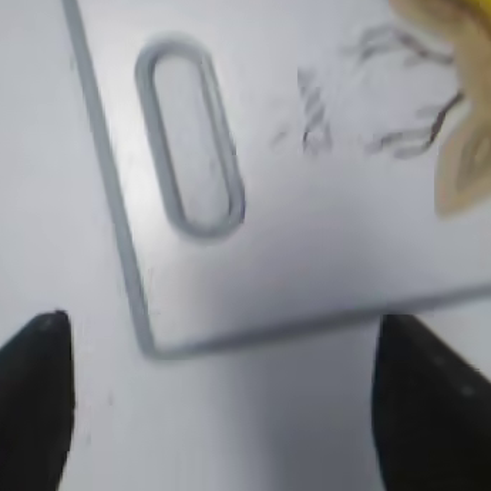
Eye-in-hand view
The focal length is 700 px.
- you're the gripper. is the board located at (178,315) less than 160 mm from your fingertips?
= Nope
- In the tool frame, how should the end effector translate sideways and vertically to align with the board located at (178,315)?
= Left: 20 mm; down: 113 mm
